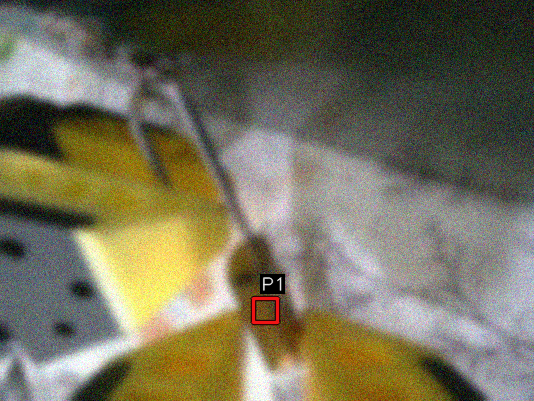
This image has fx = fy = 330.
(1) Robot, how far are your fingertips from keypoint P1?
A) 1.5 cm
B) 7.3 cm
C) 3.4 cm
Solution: A
